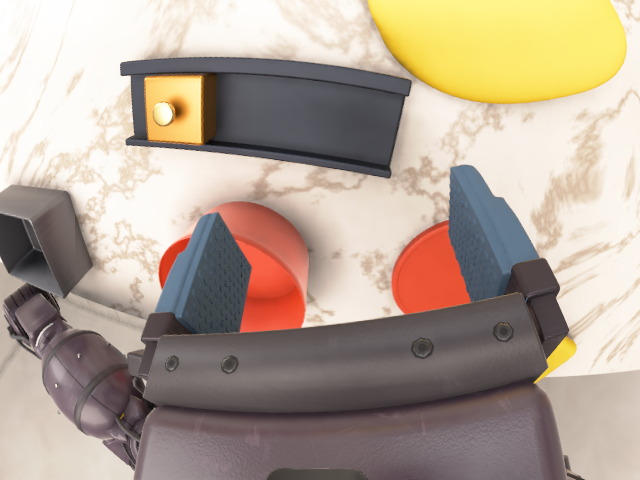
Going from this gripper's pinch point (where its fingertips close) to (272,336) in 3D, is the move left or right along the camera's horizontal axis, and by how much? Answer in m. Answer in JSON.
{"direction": "left", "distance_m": 0.019}

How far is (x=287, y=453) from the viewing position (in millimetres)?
49

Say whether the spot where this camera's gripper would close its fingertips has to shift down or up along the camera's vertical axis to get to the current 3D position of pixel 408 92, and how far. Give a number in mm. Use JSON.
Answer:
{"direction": "up", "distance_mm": 97}

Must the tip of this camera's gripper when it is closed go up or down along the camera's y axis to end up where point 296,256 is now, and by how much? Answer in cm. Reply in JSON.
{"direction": "down", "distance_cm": 2.2}

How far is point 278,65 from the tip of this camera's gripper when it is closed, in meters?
0.139

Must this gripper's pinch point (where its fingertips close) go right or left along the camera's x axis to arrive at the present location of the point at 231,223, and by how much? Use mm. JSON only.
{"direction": "left", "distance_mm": 81}

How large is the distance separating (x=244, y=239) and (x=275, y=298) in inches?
5.58

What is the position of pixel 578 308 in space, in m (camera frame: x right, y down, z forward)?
(0.361, 0.096, 0.324)

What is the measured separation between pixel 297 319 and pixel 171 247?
0.452ft

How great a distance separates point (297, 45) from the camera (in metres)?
0.210

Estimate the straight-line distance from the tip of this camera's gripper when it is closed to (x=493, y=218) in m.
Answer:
0.064

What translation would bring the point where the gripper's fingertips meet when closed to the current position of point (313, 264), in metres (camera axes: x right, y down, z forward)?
(-0.015, 0.033, 0.198)

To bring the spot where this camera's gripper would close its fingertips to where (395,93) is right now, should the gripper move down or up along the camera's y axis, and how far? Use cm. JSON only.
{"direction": "up", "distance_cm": 9.6}

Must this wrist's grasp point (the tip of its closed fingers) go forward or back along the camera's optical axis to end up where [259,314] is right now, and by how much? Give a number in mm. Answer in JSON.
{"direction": "forward", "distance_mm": 215}

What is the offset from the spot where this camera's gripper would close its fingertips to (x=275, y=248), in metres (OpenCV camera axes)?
(-0.044, 0.014, 0.120)

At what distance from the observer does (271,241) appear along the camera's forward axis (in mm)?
254

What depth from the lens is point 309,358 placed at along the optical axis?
6.4 centimetres

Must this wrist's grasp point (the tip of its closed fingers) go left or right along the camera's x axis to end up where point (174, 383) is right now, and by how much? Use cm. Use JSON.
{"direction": "left", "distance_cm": 4.4}

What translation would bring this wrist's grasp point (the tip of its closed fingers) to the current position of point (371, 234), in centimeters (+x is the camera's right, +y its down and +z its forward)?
(4.2, 0.2, 16.9)

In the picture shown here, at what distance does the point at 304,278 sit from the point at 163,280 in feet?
0.458
